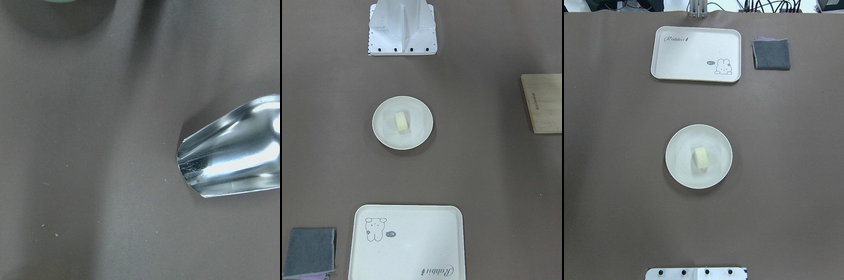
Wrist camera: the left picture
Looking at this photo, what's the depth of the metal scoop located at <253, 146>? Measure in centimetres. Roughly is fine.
29 cm
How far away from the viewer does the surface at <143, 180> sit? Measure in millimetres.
314 mm
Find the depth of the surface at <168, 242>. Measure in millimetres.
320 mm
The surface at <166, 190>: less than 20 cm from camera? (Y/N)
N
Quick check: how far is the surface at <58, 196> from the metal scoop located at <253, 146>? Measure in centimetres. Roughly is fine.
23 cm
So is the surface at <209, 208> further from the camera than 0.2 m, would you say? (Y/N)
Y
